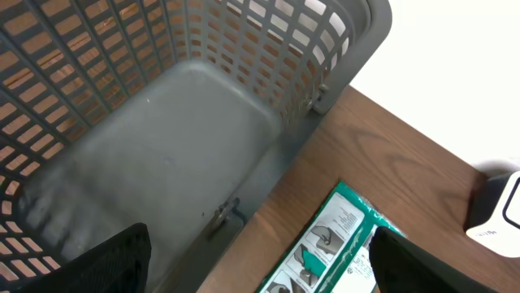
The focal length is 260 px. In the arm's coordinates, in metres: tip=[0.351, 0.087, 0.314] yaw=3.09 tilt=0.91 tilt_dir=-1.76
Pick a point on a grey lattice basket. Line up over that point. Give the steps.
Grey lattice basket: at (87, 49)
Spot straight below the gripper: (220, 264)
Error right in the image ~ -0.184 m
Error up in the image ~ 0.230 m
Image right, in the arm's axes = (cos(yaw), sin(yaw)) = (cos(3.09), sin(3.09)) = (-0.999, 0.052)
Image up, in the arm's axes = (-sin(yaw), cos(yaw)) = (-0.052, -0.999)
Move = error right * image right + error up * image up = -0.184 * (-0.999, 0.052) + 0.230 * (-0.052, -0.999) = (0.172, -0.239) m
New position = tip + move = (0.351, 0.087) + (0.172, -0.239) = (0.523, -0.152) m
Distance to move = sqrt(0.172**2 + (-0.239)**2) = 0.294 m
Lined up before the move (within 0.02 m)? 0.294 >= 0.02, so no
